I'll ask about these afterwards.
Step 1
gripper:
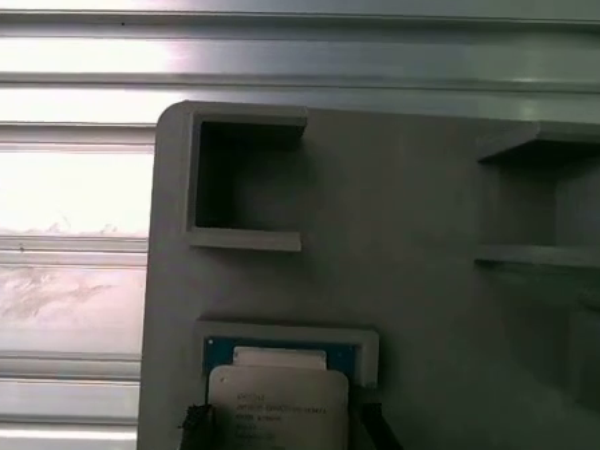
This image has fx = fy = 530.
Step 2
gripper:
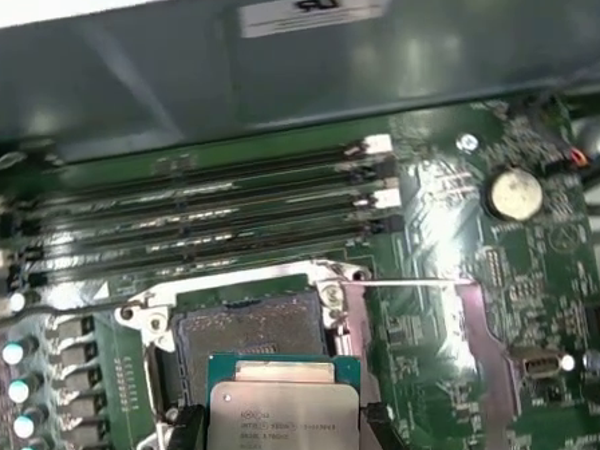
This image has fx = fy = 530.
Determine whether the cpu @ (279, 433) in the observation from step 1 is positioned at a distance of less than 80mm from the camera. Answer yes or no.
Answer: No.
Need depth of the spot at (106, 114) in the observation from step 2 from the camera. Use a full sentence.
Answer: Seen from the camera, the spot at (106, 114) in the observation from step 2 lies at a depth of 155mm.
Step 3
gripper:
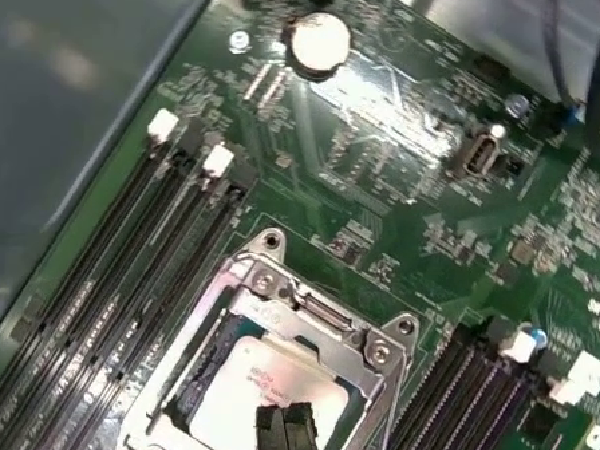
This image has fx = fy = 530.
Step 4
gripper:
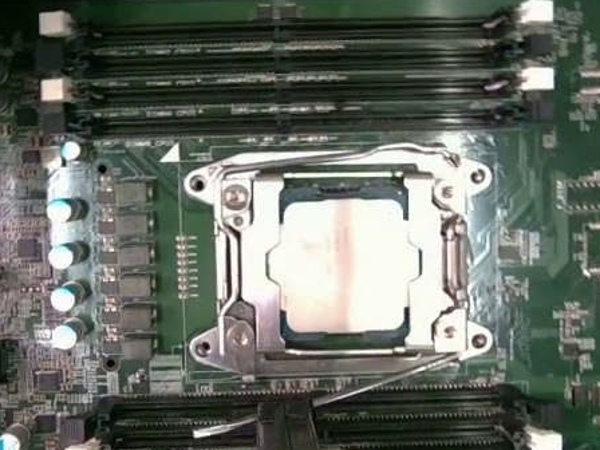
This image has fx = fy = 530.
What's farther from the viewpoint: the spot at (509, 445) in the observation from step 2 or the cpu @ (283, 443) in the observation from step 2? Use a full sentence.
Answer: Between the spot at (509, 445) in the observation from step 2 and the cpu @ (283, 443) in the observation from step 2, the greater distance from the camera belongs to the spot at (509, 445) in the observation from step 2.
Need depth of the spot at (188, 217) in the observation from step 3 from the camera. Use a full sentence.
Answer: Measured from the camera, the spot at (188, 217) in the observation from step 3 is 177mm away.
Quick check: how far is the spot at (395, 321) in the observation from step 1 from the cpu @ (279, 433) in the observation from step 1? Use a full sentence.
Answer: Measured in 3D, the distance from the spot at (395, 321) in the observation from step 1 to the cpu @ (279, 433) in the observation from step 1 is 52mm.
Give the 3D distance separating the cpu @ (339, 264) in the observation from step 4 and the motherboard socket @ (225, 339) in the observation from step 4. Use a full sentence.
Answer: The direct distance between the cpu @ (339, 264) in the observation from step 4 and the motherboard socket @ (225, 339) in the observation from step 4 works out to 45mm.
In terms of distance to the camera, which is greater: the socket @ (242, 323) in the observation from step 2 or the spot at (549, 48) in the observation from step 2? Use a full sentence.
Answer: Of the socket @ (242, 323) in the observation from step 2 and the spot at (549, 48) in the observation from step 2, the one with the larger depth is the socket @ (242, 323) in the observation from step 2.
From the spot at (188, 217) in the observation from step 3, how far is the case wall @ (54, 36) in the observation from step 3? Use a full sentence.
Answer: The Euclidean distance from the spot at (188, 217) in the observation from step 3 to the case wall @ (54, 36) in the observation from step 3 measures 84mm.
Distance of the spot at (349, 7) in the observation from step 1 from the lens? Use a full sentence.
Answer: Along the camera's viewing axis, the spot at (349, 7) in the observation from step 1 is 186mm out.
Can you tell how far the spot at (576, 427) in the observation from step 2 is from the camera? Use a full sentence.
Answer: The camera is separated from the spot at (576, 427) in the observation from step 2 by 224mm.
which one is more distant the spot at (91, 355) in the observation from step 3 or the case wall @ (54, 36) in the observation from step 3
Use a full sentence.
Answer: Of the spot at (91, 355) in the observation from step 3 and the case wall @ (54, 36) in the observation from step 3, the one farther from the camera is the spot at (91, 355) in the observation from step 3.
